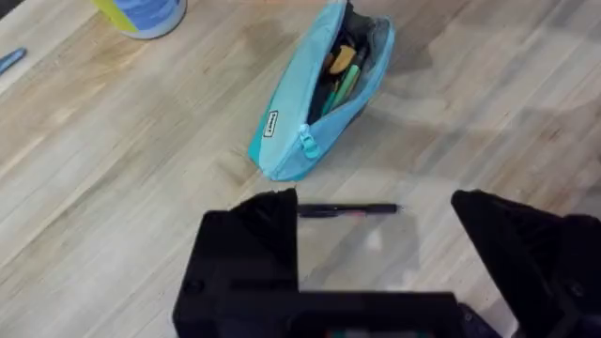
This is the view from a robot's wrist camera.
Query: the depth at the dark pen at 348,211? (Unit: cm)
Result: 42.3 centimeters
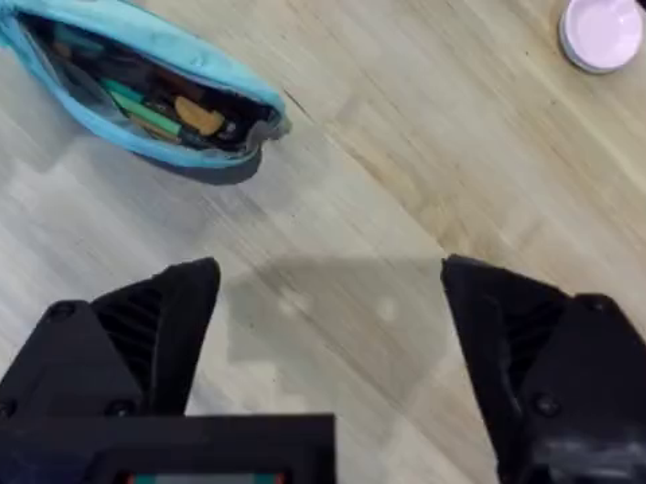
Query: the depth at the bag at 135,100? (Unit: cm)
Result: 39.4 centimeters
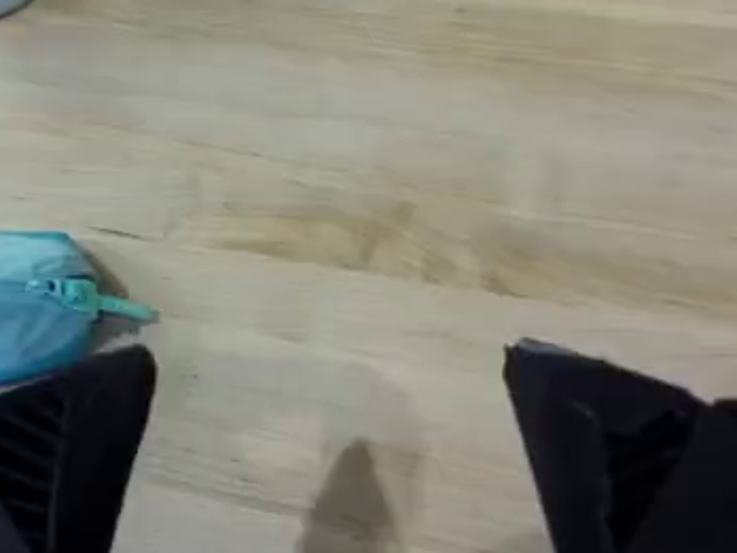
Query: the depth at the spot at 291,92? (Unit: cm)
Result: 47.4 centimeters
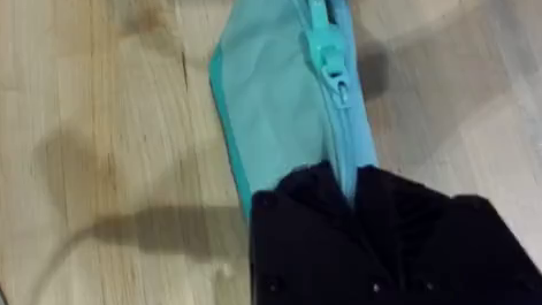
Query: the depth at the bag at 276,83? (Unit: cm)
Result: 20.4 centimeters
